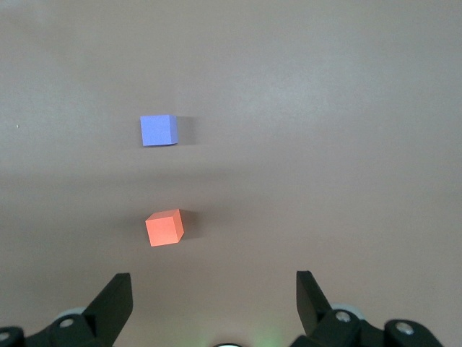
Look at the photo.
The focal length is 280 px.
Prompt: Tell me how the hand must move, in its own frame, to be at the square-on blue block.
A) left 13.3 centimeters, down 9.9 centimeters and forward 41.7 centimeters
B) right 13.3 centimeters, down 9.9 centimeters and forward 41.7 centimeters
C) left 13.3 centimeters, up 9.9 centimeters and forward 41.7 centimeters
D) right 13.3 centimeters, up 9.9 centimeters and forward 41.7 centimeters
Response: C

